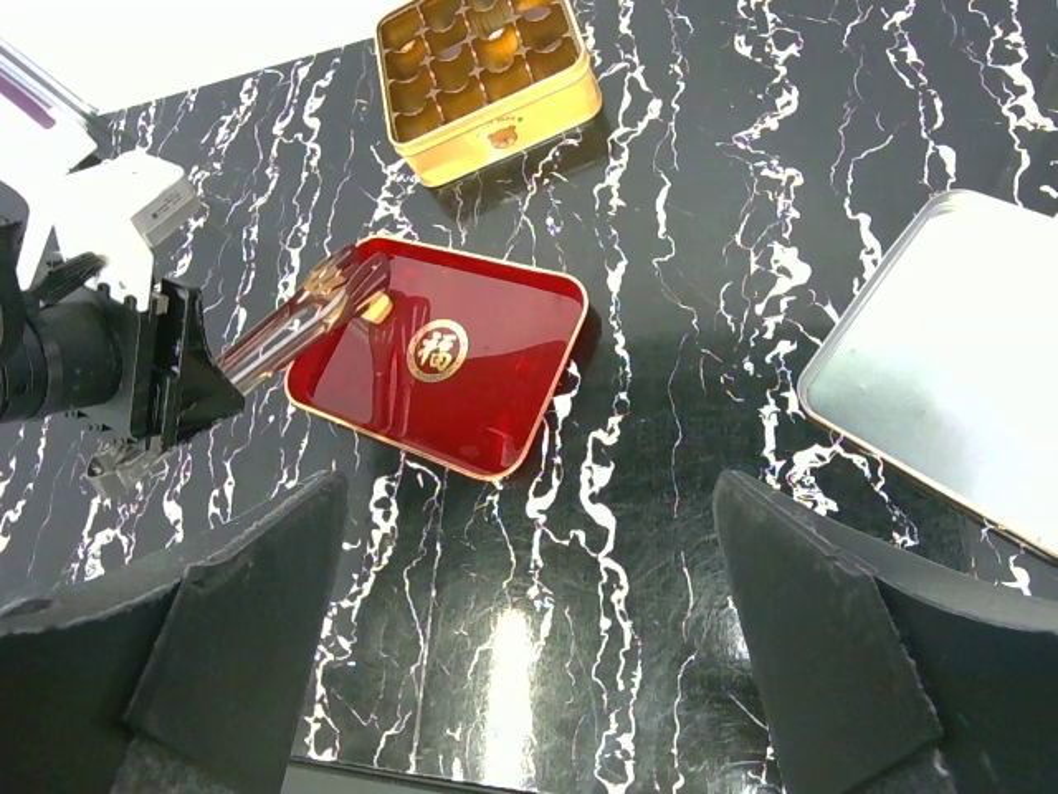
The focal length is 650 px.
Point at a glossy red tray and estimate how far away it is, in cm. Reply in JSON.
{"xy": [450, 381], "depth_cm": 51.7}
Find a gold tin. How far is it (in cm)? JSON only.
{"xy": [486, 78], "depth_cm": 55.7}
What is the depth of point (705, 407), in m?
0.444
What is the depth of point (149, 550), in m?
0.566
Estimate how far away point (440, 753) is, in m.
0.425
